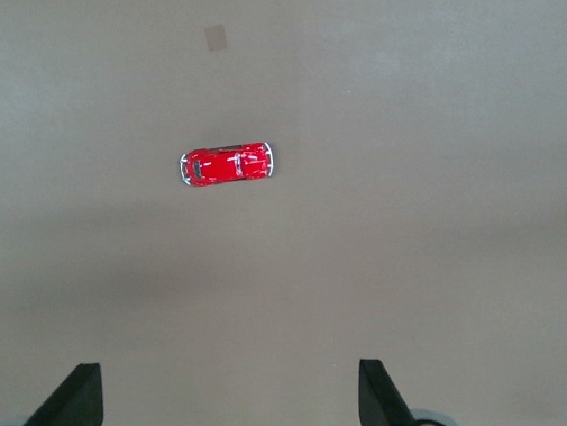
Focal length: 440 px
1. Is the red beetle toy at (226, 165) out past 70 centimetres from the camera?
No
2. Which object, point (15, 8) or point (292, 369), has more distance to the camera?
Point (292, 369), it's more distant.
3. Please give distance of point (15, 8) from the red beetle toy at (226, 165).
32 centimetres
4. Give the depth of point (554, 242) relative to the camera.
Its depth is about 61 centimetres.
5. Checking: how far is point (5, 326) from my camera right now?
Somewhere near 59 centimetres.
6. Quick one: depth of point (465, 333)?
Looks like 63 centimetres.
